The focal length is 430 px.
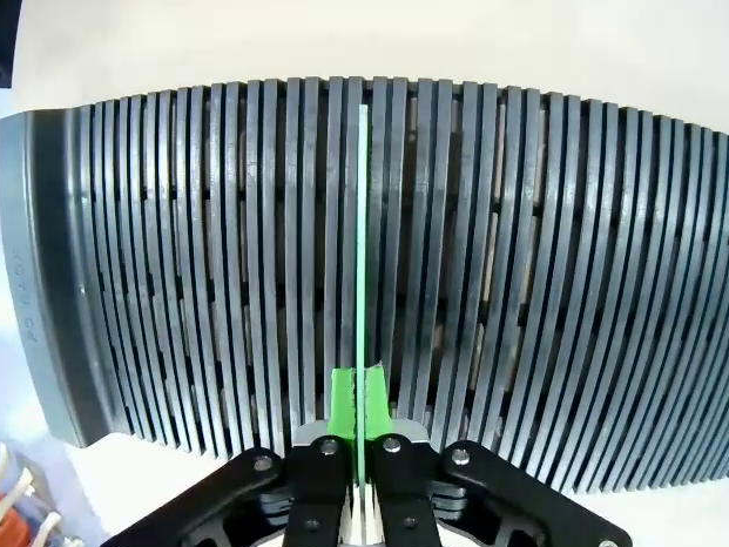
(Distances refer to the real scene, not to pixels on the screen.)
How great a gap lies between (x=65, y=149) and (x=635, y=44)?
0.264m

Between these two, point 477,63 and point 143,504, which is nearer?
point 477,63

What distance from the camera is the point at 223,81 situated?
0.554ft

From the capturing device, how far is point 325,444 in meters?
0.109

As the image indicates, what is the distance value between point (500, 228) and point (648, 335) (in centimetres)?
8.2

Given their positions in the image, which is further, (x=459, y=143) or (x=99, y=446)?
(x=99, y=446)

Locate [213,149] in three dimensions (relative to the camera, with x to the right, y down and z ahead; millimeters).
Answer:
(-59, -48, 154)

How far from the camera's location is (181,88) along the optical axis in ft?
0.487

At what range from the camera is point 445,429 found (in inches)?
6.93

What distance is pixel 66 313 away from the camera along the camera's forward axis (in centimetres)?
17.6

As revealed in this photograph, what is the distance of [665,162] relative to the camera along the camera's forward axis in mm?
132

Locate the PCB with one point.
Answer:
[362,250]

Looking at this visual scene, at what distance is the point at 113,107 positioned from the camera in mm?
154

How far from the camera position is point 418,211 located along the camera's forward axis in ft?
0.495

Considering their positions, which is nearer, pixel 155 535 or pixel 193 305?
pixel 155 535

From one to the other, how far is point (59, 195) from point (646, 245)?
26.0 centimetres

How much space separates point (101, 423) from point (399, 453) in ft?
0.614

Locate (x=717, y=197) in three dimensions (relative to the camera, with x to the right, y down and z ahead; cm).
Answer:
(14.6, -3.2, 13.0)
